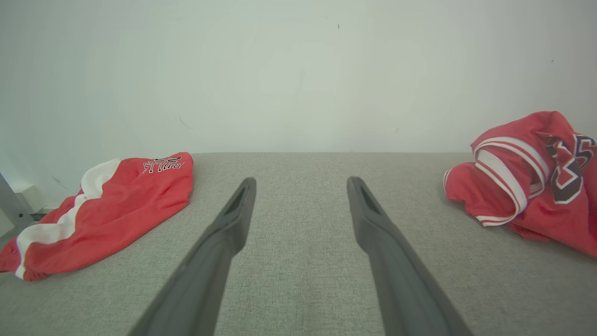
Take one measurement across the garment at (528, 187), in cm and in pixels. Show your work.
Physical size ≈ 14.9 cm
Edge pixels: (516, 232), (549, 111)
Size in pixels = √((549 - 516)² + (232 - 111)²) = 125 px
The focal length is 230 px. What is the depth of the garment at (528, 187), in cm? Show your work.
Distance = focal length × physical size / size in pixels = 230 × 14.9 / 125 = 27.4 cm
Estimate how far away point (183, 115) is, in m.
0.612
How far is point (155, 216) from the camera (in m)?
0.289
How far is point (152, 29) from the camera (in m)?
0.518
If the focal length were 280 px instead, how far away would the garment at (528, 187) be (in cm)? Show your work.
Distance = focal length × physical size / size in pixels = 280 × 14.9 / 125 = 33.4 cm
